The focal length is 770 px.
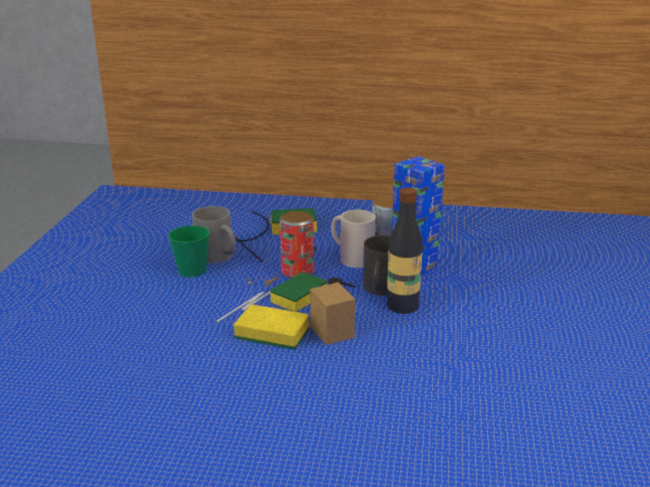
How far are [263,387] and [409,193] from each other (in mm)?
411

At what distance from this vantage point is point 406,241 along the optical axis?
1344mm

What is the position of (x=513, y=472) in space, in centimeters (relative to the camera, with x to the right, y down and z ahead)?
(25.5, 31.0, 102.7)

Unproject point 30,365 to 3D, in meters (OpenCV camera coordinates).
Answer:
(-0.482, 0.201, 1.260)

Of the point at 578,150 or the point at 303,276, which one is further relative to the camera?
the point at 578,150

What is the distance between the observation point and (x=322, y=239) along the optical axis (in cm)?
169.3

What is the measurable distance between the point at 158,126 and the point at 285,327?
91.2 centimetres

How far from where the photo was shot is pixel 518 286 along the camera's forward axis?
4.912 ft

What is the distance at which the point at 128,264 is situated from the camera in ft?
5.204

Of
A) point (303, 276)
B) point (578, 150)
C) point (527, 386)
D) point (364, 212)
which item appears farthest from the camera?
point (578, 150)

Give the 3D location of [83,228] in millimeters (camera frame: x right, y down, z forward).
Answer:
(-548, -34, 1751)

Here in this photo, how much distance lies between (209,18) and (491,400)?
1181 mm

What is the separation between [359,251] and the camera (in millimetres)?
1555

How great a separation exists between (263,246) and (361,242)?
23.9cm

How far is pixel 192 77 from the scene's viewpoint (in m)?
1.939

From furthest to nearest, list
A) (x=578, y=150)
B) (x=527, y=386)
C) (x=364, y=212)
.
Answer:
(x=578, y=150), (x=364, y=212), (x=527, y=386)

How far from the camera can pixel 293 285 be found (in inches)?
56.94

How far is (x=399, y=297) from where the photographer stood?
1.391m

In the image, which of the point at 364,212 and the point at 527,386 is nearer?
the point at 527,386

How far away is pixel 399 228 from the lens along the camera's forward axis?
1.346m

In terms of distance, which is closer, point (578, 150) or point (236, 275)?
point (236, 275)

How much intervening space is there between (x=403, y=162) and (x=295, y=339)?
42.7cm

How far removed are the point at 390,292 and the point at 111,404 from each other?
525 millimetres
